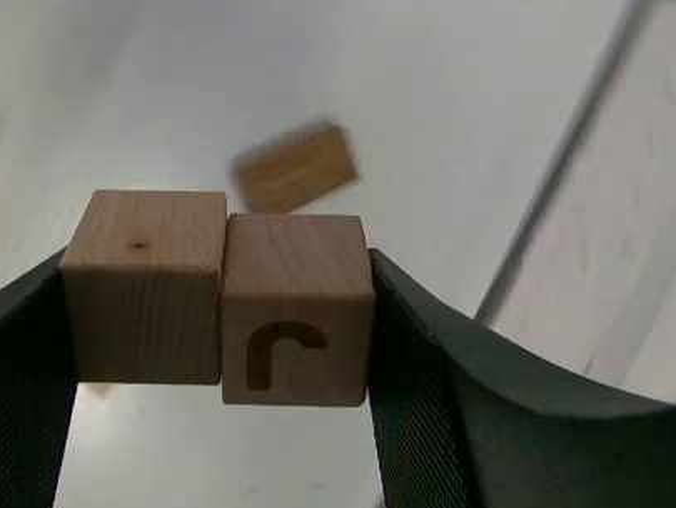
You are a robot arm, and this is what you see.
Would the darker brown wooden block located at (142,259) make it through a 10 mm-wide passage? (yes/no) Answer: no
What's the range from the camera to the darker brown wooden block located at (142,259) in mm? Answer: Approximately 121 mm.
